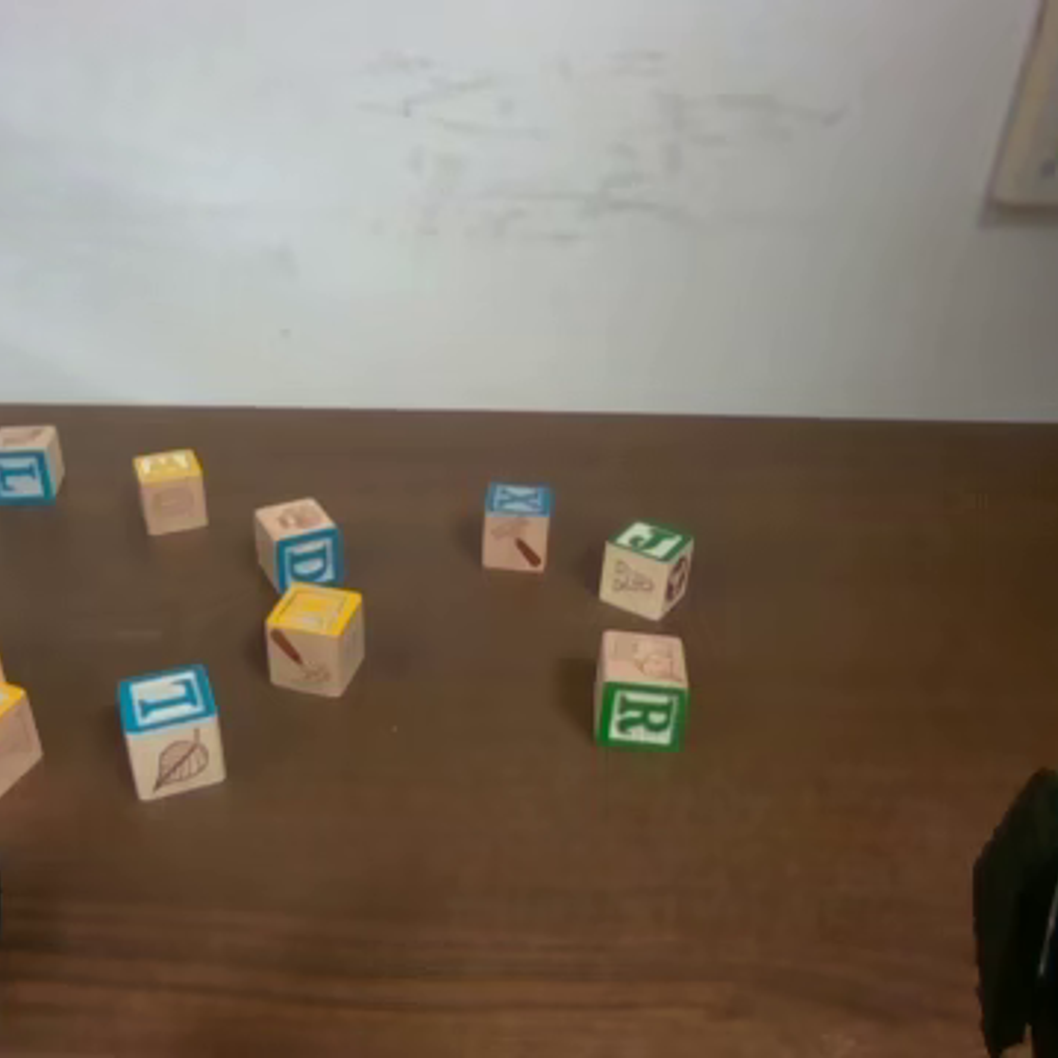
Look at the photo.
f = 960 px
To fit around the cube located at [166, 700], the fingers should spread 2.8 centimeters.
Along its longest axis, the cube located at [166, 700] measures 4.0 centimeters.
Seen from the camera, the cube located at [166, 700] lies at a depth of 32.5 centimeters.
